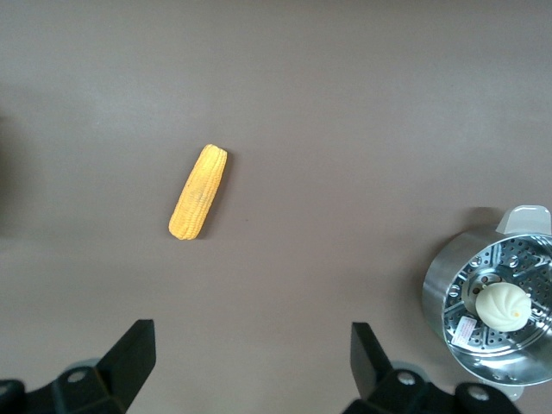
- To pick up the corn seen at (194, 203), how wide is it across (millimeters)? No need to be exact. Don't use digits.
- Forty-six millimetres
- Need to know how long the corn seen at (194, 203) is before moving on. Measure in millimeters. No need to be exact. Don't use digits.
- One hundred fifty-three millimetres
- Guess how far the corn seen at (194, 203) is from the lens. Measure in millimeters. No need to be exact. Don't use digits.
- Five hundred seven millimetres
